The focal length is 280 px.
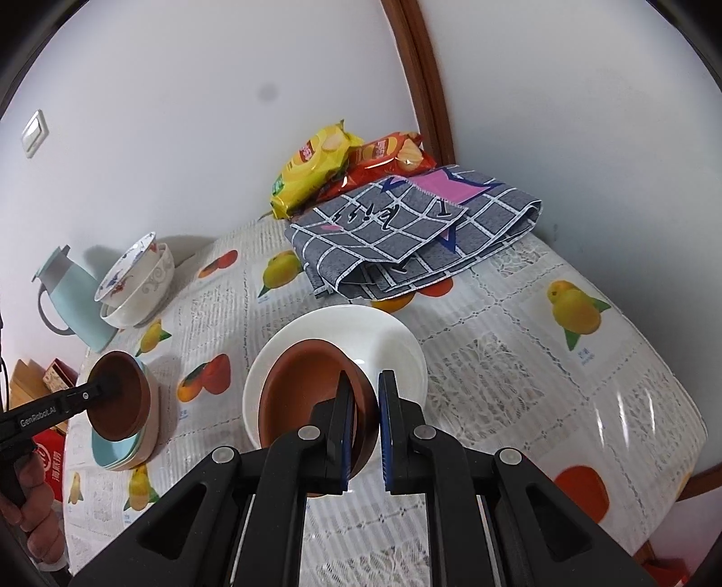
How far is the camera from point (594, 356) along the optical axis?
0.17 metres

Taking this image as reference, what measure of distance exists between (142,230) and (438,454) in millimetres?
658

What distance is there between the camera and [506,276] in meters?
0.25

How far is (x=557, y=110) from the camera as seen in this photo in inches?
9.39

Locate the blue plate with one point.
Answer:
(122, 451)

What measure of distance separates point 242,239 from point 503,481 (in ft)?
1.71

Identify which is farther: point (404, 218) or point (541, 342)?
point (404, 218)

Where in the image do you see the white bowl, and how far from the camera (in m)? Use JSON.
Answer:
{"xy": [396, 348], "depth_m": 0.182}

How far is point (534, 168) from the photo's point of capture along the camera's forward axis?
351 mm

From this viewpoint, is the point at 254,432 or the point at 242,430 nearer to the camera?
the point at 254,432

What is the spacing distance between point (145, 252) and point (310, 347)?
1.431ft

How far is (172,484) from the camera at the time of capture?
188mm

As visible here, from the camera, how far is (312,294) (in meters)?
0.31

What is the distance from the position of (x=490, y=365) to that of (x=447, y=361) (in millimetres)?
36

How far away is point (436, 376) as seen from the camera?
209 mm

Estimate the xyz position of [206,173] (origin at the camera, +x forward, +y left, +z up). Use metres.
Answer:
(0.438, 0.317, 0.266)

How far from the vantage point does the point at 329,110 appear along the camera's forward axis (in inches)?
17.72

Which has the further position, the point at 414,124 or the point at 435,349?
the point at 414,124

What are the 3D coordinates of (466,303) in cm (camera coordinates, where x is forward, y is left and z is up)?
(24.5, -9.2, 0.4)
